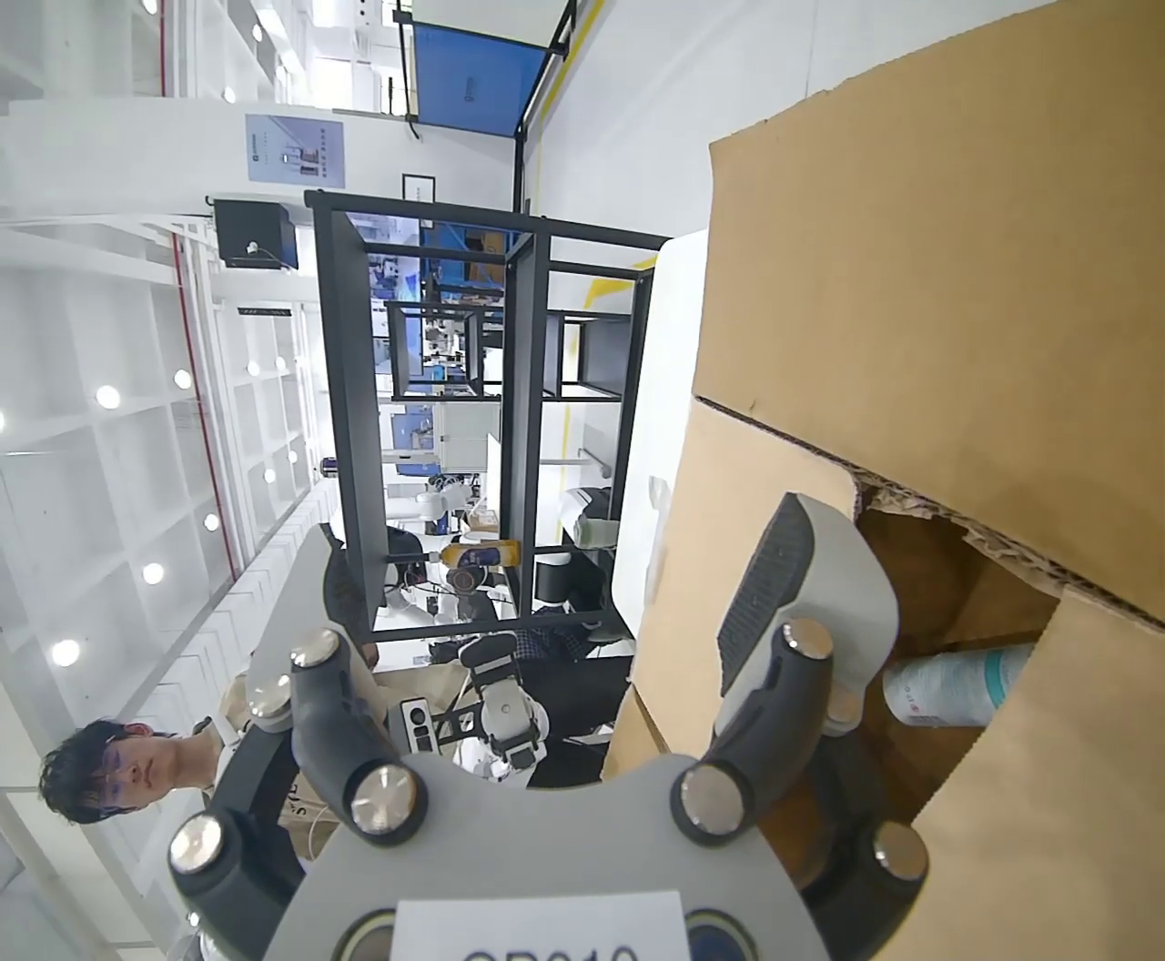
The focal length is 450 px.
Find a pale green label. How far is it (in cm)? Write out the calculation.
Position in the image: (956, 683)
Opposite edges: (957, 652), (967, 727)
Size in the image = √((967 - 957)² + (727 - 652)²) = 76 px
Physical size ≈ 3.8 cm
Distance from the camera = focal length · physical size / size in the image = 450 · 3.8 / 76 = 22.5 cm
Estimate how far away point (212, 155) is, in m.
3.158
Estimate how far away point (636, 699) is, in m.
0.349
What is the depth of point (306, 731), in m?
0.068
